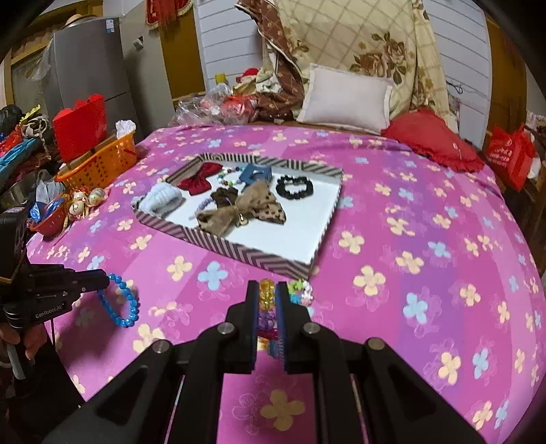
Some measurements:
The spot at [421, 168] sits 41.4 centimetres from the camera.
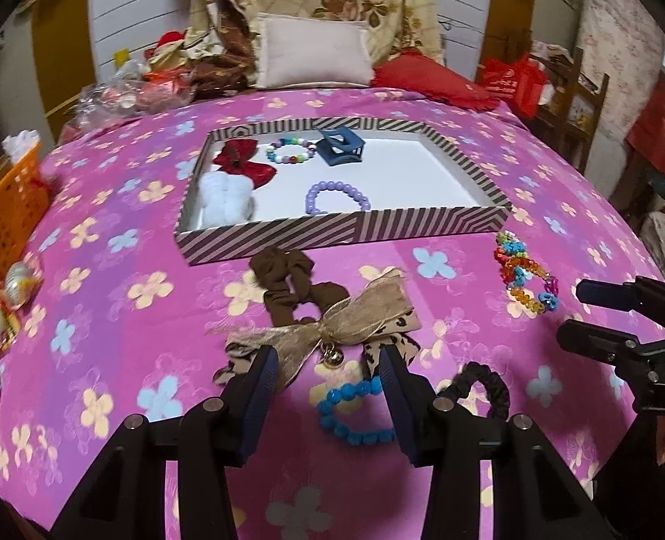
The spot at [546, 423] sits 13.9 centimetres from the camera.
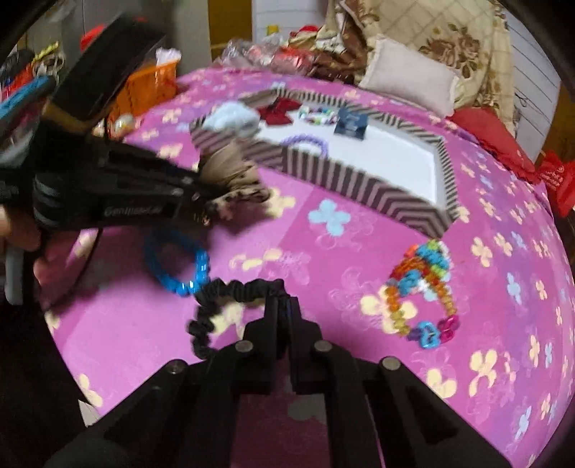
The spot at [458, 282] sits 15.1 centimetres from the camera.
